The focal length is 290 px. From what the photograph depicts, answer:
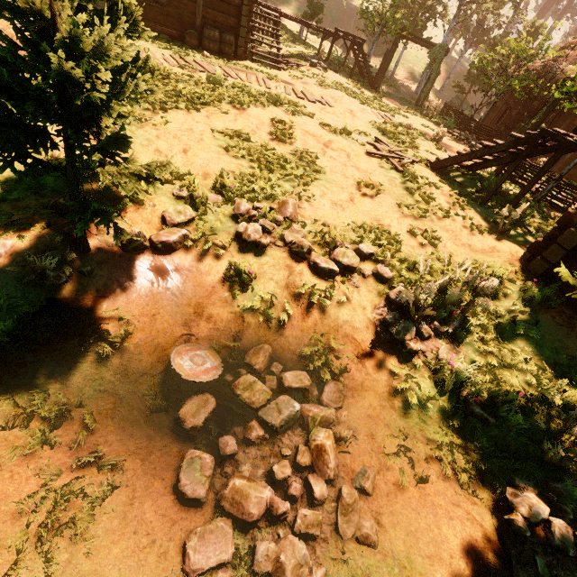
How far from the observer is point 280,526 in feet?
11.0

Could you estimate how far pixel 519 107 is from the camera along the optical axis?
55.3 feet

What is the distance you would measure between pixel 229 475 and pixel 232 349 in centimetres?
179

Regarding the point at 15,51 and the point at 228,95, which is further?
the point at 228,95

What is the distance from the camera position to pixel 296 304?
526cm

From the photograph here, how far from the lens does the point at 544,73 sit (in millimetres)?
14555

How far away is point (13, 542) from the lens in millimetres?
2615

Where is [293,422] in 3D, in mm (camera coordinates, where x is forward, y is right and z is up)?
(4172, 72, -1936)

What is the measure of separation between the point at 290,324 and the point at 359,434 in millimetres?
2014

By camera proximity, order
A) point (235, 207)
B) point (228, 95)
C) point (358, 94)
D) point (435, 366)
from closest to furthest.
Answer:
point (435, 366) < point (235, 207) < point (228, 95) < point (358, 94)

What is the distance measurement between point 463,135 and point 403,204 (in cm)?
1285

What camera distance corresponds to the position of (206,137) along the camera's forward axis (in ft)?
24.3

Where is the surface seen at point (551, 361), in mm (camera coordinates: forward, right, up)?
(5043, 4594, -1269)

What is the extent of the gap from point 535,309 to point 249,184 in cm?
650

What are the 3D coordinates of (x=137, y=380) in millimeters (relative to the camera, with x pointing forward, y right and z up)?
(4074, -2133, -1305)

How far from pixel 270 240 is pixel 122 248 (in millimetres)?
2543

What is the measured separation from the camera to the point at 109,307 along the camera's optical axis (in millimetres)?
4285

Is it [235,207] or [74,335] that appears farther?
[235,207]

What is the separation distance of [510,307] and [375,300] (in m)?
2.61

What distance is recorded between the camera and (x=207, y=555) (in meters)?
2.91

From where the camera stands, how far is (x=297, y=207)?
6.26 m

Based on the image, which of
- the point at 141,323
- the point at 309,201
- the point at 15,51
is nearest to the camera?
the point at 15,51

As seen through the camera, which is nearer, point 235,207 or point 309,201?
point 235,207
